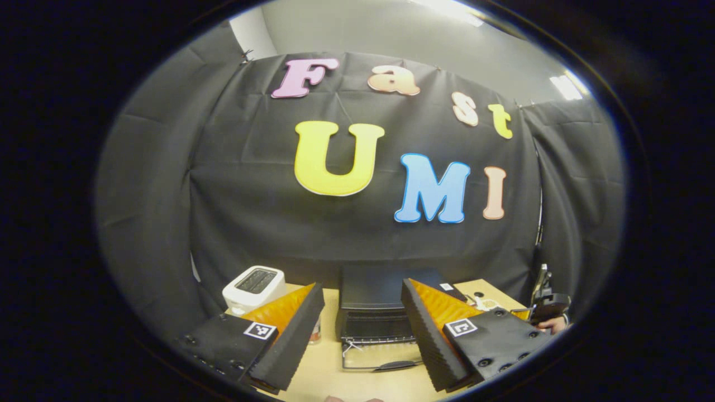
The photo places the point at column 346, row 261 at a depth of 0.685 meters.
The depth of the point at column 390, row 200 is 0.687 meters.
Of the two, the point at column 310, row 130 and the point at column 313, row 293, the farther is the point at column 310, row 130.
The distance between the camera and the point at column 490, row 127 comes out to 0.706 meters.
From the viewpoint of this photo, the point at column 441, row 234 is 0.721 meters away.
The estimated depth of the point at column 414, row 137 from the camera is 0.677 meters.
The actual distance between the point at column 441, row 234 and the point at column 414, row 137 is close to 0.494 meters.
